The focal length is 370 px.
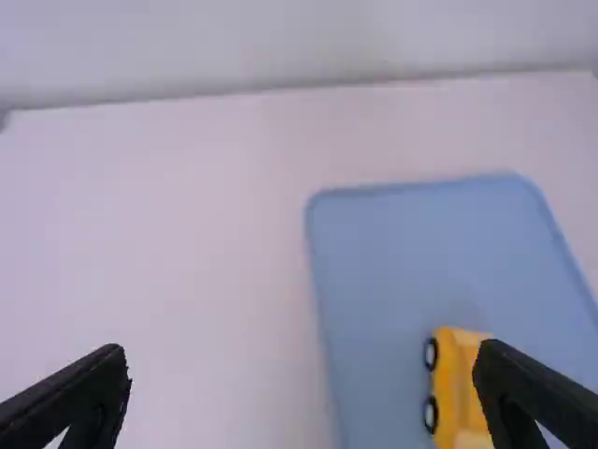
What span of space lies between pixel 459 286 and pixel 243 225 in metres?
0.23

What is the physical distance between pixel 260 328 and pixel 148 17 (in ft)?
1.11

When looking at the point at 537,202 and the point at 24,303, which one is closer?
the point at 24,303

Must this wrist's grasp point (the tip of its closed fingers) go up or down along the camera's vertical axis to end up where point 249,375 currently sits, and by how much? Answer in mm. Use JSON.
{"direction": "down", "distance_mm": 94}

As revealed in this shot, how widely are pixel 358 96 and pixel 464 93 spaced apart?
146 millimetres

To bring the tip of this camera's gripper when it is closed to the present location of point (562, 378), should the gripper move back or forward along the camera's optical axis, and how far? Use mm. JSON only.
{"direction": "back", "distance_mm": 25}

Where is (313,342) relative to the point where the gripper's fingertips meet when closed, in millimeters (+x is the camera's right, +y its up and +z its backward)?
(12, -70, -241)

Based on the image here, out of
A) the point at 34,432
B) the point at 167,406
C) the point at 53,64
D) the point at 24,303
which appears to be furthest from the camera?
the point at 53,64

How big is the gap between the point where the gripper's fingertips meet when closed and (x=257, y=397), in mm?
248

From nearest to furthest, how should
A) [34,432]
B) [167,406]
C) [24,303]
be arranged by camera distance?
1. [34,432]
2. [167,406]
3. [24,303]

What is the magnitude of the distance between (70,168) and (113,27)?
0.16 m

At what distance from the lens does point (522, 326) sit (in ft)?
1.15

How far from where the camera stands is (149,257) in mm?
362

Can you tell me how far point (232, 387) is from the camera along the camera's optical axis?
12.44 inches

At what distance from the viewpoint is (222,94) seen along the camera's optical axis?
473mm

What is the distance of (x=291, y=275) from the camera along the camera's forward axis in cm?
36.3

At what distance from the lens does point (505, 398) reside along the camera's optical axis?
0.08m

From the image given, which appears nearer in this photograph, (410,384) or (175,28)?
(410,384)

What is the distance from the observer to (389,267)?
0.37m

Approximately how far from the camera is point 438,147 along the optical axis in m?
0.44

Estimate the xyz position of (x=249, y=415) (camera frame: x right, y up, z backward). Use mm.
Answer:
(-42, -158, -308)

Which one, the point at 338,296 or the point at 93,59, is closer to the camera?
the point at 338,296

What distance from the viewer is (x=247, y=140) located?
1.413 feet

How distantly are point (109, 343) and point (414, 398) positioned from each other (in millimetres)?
273

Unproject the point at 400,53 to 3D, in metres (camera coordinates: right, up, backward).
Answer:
(0.128, 0.224, -0.466)

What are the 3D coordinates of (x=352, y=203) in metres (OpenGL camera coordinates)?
(0.057, 0.027, -0.396)

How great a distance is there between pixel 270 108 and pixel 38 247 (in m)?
0.29
